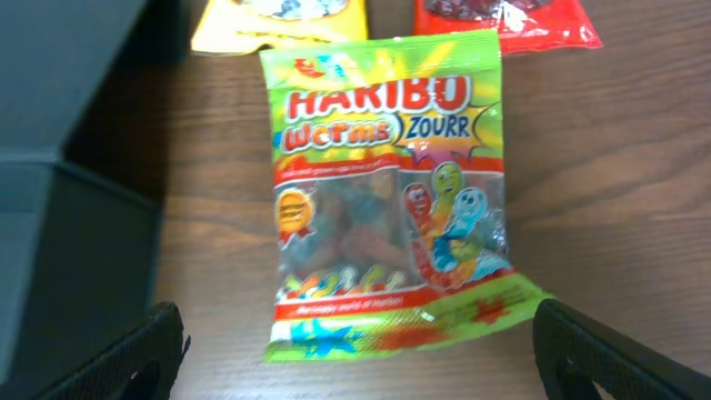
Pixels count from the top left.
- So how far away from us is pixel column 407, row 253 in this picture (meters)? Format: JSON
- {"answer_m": 0.191}
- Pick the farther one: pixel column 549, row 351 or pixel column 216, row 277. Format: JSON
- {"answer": "pixel column 216, row 277"}
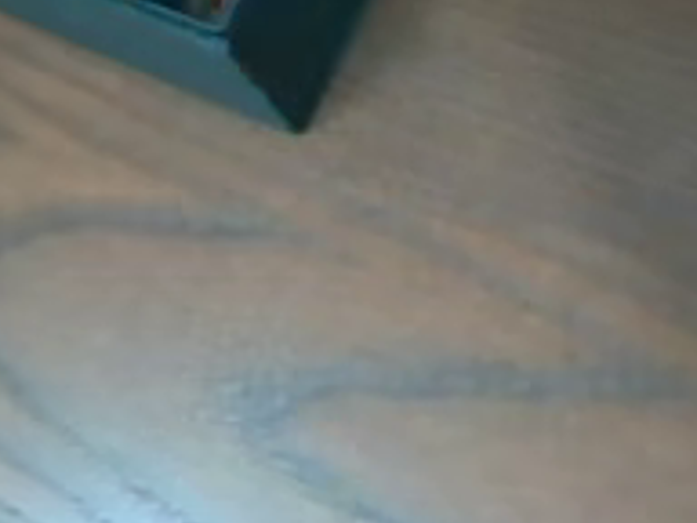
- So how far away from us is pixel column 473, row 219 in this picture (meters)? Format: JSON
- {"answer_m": 0.312}
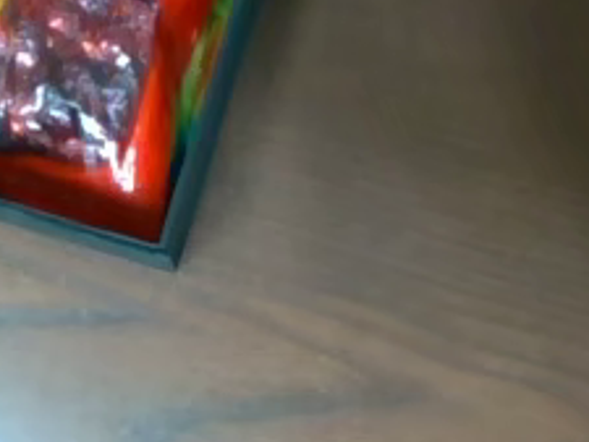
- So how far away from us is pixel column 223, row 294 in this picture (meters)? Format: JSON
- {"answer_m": 0.336}
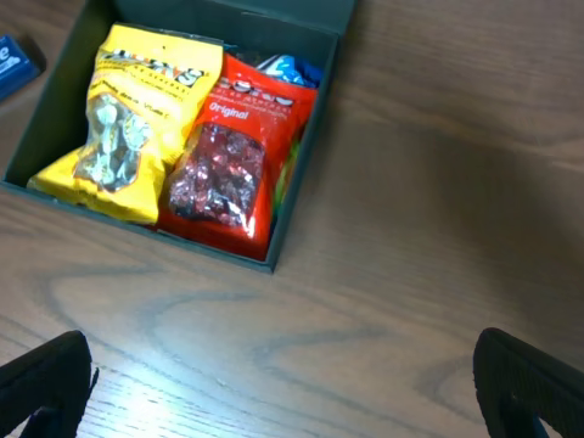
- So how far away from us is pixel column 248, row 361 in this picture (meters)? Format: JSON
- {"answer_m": 0.321}
